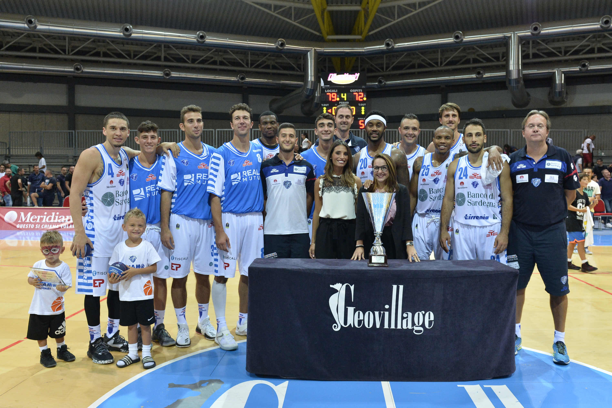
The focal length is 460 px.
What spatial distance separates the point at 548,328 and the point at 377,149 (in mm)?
2862

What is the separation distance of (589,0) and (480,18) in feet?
10.8

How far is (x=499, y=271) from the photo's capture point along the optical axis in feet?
12.0

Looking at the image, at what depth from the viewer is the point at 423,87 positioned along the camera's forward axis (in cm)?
2225

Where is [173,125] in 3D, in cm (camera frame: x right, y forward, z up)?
(-633, 2197, 374)

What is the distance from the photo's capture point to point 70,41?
1909 centimetres

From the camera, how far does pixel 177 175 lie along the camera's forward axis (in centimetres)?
475

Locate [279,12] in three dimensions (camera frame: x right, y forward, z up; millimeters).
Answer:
(-961, 17000, 7069)

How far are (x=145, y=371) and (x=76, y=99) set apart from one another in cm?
2034

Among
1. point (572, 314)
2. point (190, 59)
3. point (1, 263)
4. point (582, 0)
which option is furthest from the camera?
point (190, 59)

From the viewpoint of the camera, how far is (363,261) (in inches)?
156

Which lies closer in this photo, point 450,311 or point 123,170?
point 450,311

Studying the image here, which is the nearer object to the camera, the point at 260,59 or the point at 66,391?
the point at 66,391

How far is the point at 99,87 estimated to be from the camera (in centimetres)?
2117

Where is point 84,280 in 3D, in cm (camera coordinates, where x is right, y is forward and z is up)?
(-208, 432, -72)

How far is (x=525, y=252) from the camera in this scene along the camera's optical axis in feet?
14.1

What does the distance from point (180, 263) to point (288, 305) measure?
151cm

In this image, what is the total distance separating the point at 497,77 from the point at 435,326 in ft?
58.6

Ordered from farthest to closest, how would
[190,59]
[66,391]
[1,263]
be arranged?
[190,59] > [1,263] > [66,391]

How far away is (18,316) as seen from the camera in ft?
18.6

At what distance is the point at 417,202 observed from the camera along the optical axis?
5.00m

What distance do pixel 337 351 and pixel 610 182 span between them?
1534 cm
